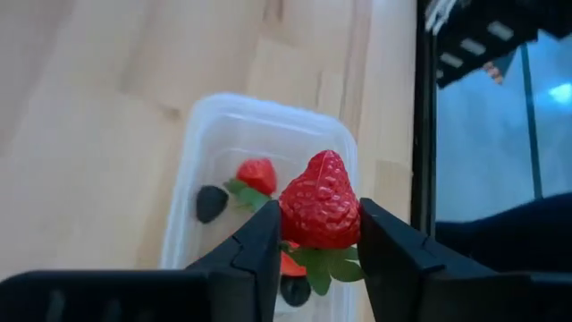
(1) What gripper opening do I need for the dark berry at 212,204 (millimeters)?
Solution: 22 mm
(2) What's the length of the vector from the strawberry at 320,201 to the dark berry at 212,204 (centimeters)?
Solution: 13.3 cm
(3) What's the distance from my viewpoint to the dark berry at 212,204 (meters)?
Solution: 0.211 m
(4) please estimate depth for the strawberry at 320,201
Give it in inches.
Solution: 3.8 in
